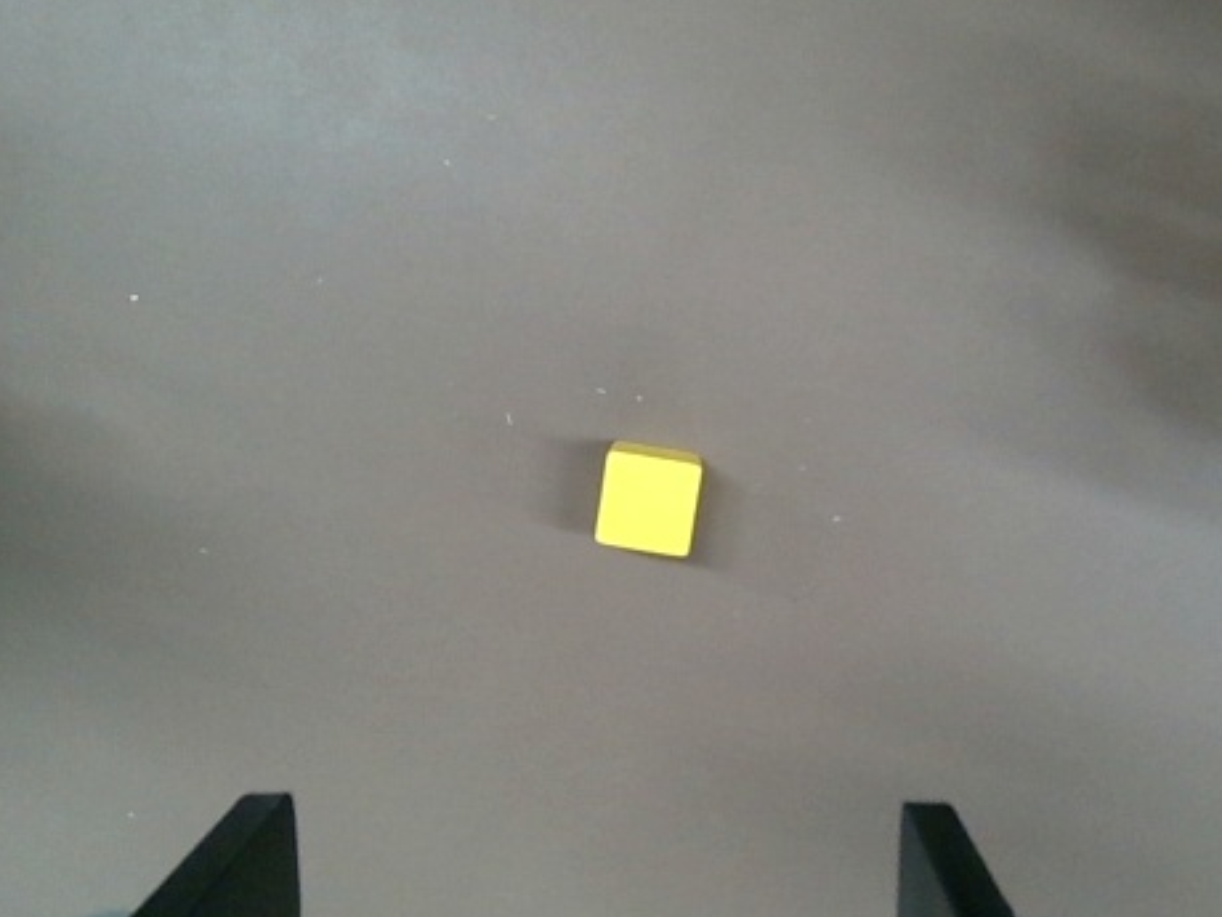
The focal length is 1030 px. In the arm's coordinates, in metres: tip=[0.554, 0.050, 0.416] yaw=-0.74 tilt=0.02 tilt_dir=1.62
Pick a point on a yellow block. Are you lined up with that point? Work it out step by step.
Yellow block: pixel (649, 501)
Going straight down, the gripper lands at: (660, 496)
Gap right in the image ≈ -0.006 m
Gap up in the image ≈ -0.003 m
Image right, in the arm's axes = (cos(yaw), sin(yaw)) = (cos(-0.74), sin(-0.74)) = (0.738, -0.674)
Image up, in the arm's axes = (-sin(yaw), cos(yaw)) = (0.674, 0.738)
Move = gap right · image right + gap up · image up = -0.006 · (0.738, -0.674) + (-0.003) · (0.674, 0.738) = (-0.006, 0.002) m
Goal = tip + move = (0.554, 0.050) + (-0.006, 0.002) = (0.548, 0.052) m
Length of the move = √((-0.006)² + 0.002²) = 0.006 m
Lined up (within 0.02 m)? 0.006 < 0.02, so yes
